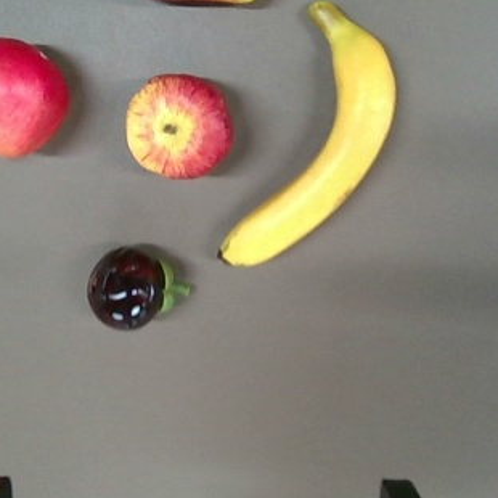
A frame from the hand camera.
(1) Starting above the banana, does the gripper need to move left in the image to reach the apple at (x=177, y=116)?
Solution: yes
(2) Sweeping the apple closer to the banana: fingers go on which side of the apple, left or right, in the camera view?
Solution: left
